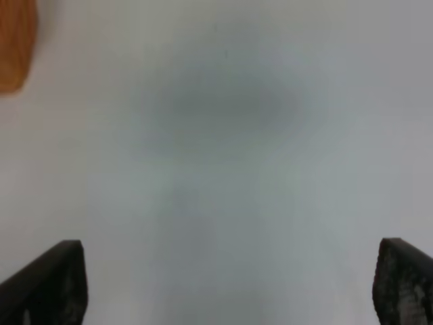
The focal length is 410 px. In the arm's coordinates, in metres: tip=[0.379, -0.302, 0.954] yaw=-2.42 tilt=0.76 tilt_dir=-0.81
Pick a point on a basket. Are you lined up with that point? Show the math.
Basket: at (15, 47)
Spot straight below the gripper: (233, 303)
Offset right in the image ≈ -0.207 m
Offset up in the image ≈ 0.238 m
Image right, in the arm's axes = (cos(yaw), sin(yaw)) = (cos(-2.42), sin(-2.42)) = (-0.751, -0.661)
Image up, in the arm's axes = (-sin(yaw), cos(yaw)) = (0.661, -0.751)
Move = offset right · image right + offset up · image up = -0.207 · (-0.751, -0.661) + 0.238 · (0.661, -0.751) = (0.313, -0.042) m
New position = tip + move = (0.379, -0.302) + (0.313, -0.042) = (0.692, -0.344) m
Length of the move = √(0.313² + (-0.042)²) = 0.316 m
Lined up (within 0.02 m)? 0.316 ≥ 0.02, so no
